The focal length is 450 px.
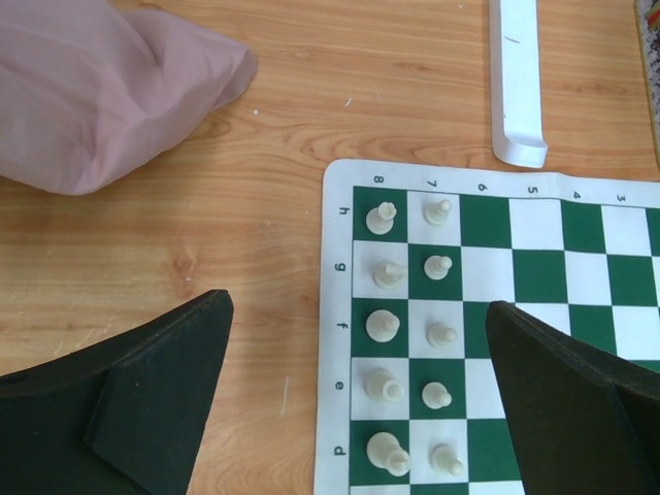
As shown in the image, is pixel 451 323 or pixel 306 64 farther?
pixel 306 64

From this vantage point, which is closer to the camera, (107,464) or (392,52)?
(107,464)

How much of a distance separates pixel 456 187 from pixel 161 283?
0.202 metres

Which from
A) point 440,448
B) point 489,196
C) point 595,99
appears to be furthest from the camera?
point 595,99

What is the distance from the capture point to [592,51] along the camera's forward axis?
34.3 cm

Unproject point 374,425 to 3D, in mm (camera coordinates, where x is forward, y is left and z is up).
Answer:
(266, -27, -107)

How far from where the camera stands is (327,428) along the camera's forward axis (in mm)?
263

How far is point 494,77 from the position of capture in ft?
1.043

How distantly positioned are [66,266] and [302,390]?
0.158 metres

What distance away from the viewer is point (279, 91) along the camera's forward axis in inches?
12.17

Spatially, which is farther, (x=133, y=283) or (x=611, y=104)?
(x=611, y=104)

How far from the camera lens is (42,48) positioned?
0.691 feet

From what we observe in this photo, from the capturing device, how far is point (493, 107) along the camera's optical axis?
316 mm

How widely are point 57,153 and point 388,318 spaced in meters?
0.177

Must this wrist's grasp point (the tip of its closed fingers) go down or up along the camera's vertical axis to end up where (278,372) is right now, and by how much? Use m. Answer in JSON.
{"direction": "down", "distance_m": 0.055}

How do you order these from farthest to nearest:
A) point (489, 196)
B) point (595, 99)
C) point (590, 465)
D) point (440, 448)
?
point (595, 99) → point (489, 196) → point (440, 448) → point (590, 465)

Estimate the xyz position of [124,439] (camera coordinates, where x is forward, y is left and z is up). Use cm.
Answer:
(8.6, 3.9, -3.7)

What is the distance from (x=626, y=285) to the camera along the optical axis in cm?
30.1

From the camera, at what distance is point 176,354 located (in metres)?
0.109

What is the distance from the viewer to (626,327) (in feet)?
0.964

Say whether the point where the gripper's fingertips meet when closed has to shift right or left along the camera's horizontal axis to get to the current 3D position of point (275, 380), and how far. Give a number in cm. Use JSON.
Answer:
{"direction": "left", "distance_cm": 4.1}

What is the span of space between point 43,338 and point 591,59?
0.431m

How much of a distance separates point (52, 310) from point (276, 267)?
0.429 feet

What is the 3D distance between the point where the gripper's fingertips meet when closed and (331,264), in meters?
0.137

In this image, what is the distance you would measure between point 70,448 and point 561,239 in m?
0.311

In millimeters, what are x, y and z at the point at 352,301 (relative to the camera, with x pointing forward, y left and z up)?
(281, -14, -34)

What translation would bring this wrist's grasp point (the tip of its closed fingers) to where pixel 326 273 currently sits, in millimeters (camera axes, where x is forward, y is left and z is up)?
(135, 11, 3)
